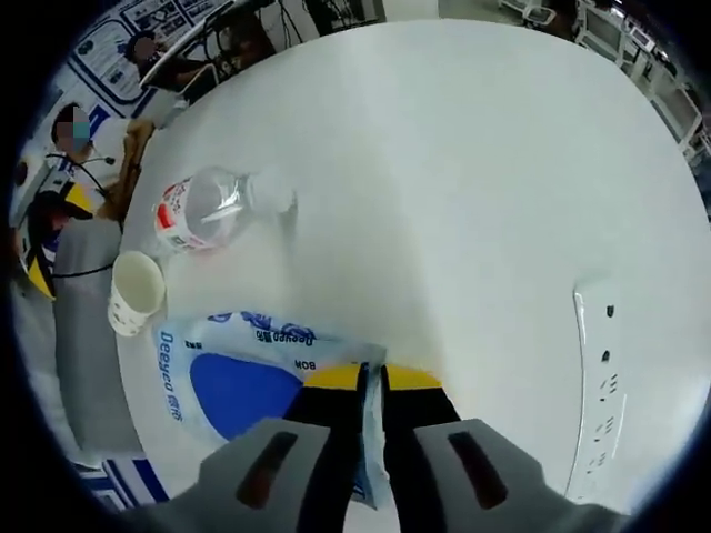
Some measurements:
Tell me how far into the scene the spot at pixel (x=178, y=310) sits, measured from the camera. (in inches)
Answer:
6.5 inches
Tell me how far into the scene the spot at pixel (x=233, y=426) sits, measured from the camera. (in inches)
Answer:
4.7 inches
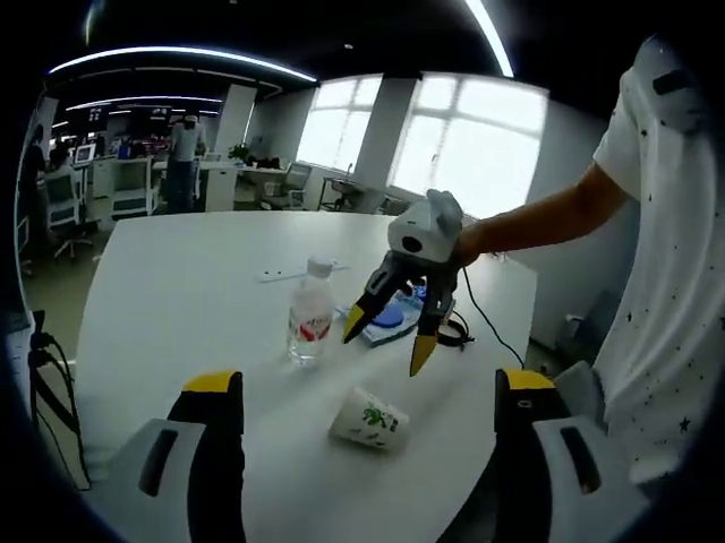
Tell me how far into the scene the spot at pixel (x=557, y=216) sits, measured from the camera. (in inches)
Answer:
10.0 inches
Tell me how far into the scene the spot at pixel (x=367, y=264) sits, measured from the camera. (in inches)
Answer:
31.2 inches
